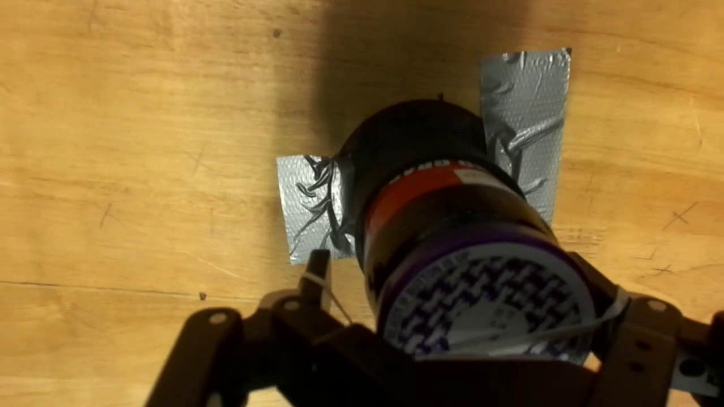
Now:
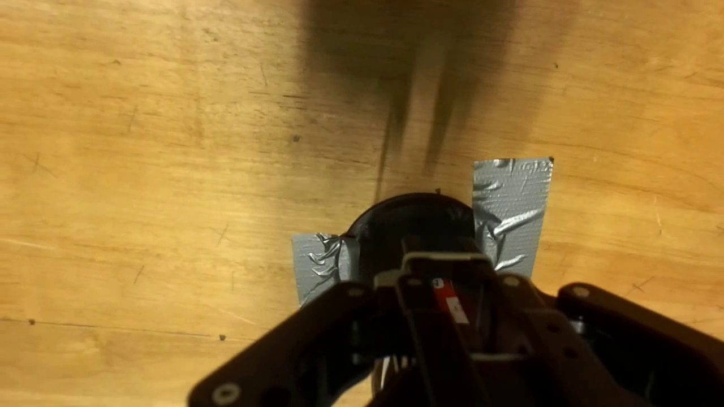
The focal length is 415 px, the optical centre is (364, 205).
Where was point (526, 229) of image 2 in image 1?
[544, 143]
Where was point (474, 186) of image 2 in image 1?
[481, 89]
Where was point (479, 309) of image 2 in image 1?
on the gripper
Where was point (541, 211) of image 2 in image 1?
[560, 119]
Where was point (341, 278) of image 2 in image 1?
[335, 212]
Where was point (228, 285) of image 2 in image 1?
[207, 227]
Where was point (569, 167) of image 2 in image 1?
[589, 61]
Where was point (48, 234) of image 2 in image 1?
[2, 165]
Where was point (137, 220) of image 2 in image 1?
[101, 144]
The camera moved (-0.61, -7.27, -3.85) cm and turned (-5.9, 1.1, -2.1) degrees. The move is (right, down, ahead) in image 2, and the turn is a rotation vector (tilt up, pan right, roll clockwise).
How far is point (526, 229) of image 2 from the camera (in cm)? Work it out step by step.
In image 1: (544, 143)
Lens distortion: small
Without the rotation = (544, 143) rotated by (5.9, -1.1, 2.1) degrees = (541, 106)
Shift in y = 106 - 229 = -123 px
Pixels from centre = 106 - 205 = -99 px
Depth = (focal length * move down - pixels from centre * move ahead) / shift = (415 * (-7.27) - (-99) * (-3.85)) / (-123) = (-3017.05 - 381.15) / (-123) = -3398.2 / (-123) = 27.6 cm
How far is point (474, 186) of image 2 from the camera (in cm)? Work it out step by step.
In image 1: (481, 89)
Lens distortion: small
Without the rotation = (481, 89) rotated by (5.9, -1.1, 2.1) degrees = (481, 47)
Shift in y = 47 - 186 = -139 px
Pixels from centre = 47 - 205 = -158 px
Depth = (focal length * move down - pixels from centre * move ahead) / shift = (415 * (-7.27) - (-158) * (-3.85)) / (-139) = (-3017.05 - 608.3) / (-139) = -3625.35 / (-139) = 26.1 cm
